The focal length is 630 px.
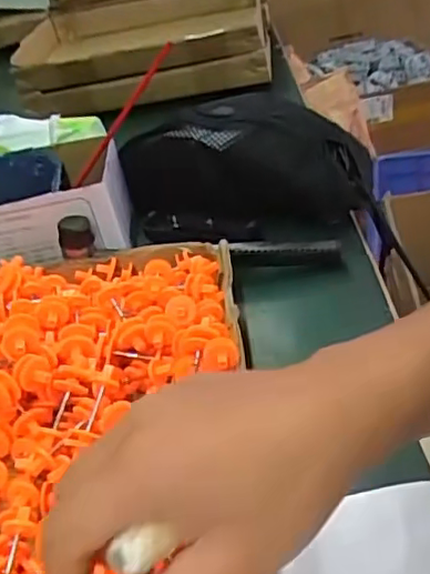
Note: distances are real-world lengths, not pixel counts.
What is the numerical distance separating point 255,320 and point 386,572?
0.23 m

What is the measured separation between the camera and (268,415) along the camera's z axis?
0.24 metres

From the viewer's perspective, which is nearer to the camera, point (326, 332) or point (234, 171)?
point (326, 332)

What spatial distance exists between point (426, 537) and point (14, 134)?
0.64 m

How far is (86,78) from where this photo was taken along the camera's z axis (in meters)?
0.91

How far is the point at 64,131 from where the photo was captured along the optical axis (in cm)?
72.8

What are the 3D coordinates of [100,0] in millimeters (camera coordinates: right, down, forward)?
(-195, -491, 1102)

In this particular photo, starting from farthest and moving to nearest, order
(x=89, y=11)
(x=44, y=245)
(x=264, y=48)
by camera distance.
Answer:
(x=89, y=11) > (x=264, y=48) > (x=44, y=245)

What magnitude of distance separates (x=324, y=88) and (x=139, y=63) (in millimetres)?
508

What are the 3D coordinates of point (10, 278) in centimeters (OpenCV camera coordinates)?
(-14.6, -0.7, 47.0)

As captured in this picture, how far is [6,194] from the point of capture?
25.65 inches

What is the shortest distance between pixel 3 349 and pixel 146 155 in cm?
28.0

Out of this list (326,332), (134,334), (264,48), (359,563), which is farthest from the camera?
(264,48)

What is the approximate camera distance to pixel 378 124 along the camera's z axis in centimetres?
180.3

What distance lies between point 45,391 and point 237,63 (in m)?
0.62

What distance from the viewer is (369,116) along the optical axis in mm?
1781

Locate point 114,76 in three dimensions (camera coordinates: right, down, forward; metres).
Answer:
(-0.141, -0.299, 0.911)

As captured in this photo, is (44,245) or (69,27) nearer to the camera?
(44,245)

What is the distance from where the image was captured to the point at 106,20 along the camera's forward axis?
1.11m

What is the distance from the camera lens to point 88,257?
0.54 metres

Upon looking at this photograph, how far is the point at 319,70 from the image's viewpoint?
1.80 meters

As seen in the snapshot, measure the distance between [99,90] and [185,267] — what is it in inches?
19.62

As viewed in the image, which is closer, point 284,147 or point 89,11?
point 284,147
